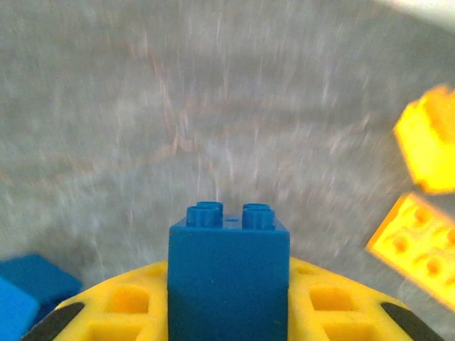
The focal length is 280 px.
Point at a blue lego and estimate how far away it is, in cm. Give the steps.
Pixel: (228, 263)
Opposite edges: (168, 271), (288, 271)
Size in pixels = 288 - 168 = 120 px
True size ≈ 3.1 cm
Distance from the camera = focal length * true size / size in pixels = 280 * 3.1 / 120 = 7.2 cm
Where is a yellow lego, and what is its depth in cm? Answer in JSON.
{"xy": [424, 131], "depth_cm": 12.3}
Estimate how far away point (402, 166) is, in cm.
14.4
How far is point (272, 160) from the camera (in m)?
0.154
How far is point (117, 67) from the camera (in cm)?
17.6
